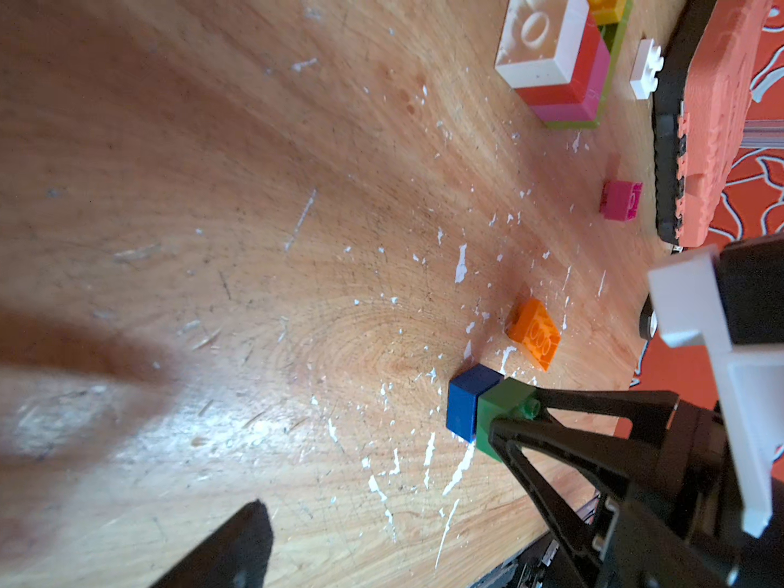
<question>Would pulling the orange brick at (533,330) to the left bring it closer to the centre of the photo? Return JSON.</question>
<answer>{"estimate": "yes"}</answer>
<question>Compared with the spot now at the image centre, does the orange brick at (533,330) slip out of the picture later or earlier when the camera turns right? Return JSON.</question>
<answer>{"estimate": "later"}</answer>
